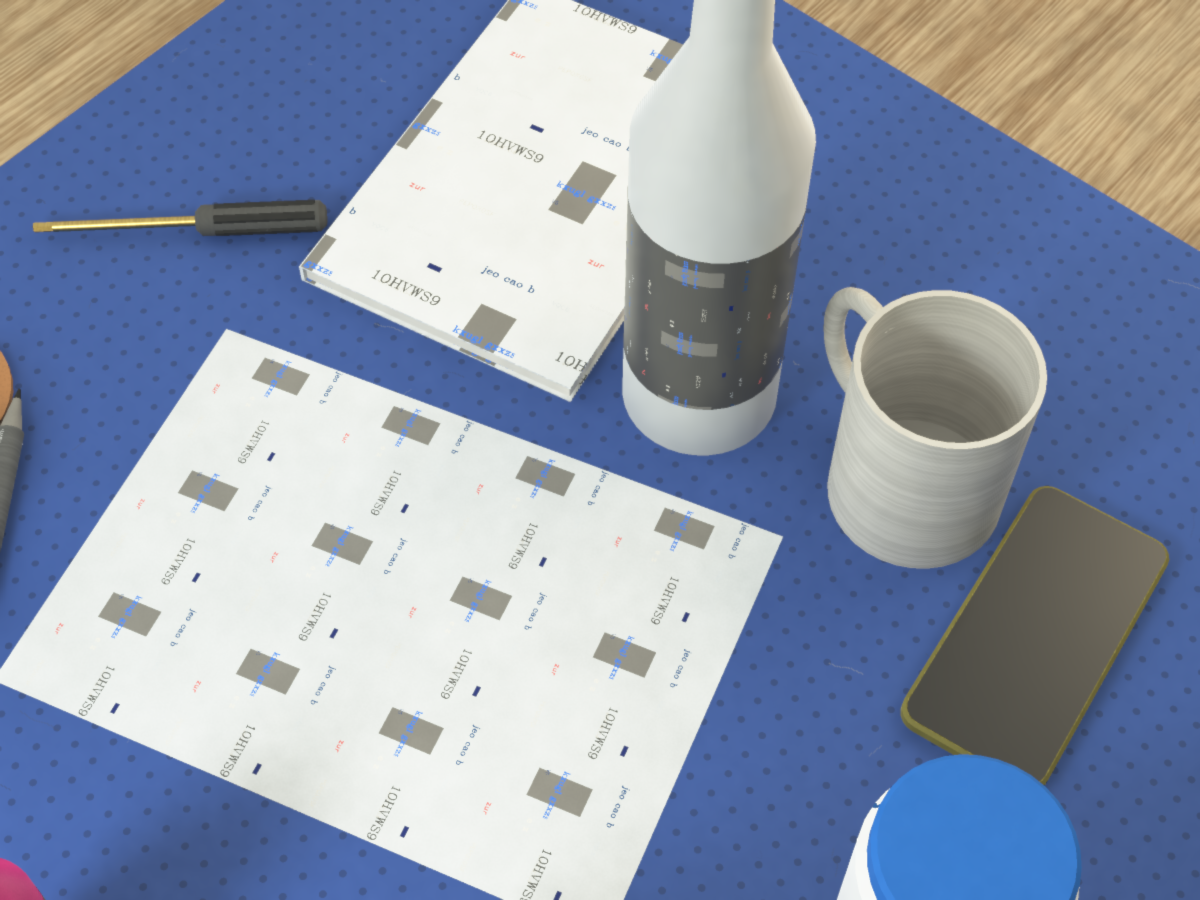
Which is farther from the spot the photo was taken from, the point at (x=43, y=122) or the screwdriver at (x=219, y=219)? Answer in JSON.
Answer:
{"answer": "point at (x=43, y=122)"}
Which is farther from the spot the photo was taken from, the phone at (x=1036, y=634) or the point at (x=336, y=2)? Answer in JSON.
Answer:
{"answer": "point at (x=336, y=2)"}
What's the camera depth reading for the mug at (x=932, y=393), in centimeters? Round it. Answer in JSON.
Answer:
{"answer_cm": 89}
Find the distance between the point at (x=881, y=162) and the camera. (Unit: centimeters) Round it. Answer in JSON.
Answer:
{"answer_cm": 100}
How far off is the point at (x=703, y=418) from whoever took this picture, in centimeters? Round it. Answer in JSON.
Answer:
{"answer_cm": 88}
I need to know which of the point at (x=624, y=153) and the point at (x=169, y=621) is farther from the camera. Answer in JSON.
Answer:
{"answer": "point at (x=624, y=153)"}
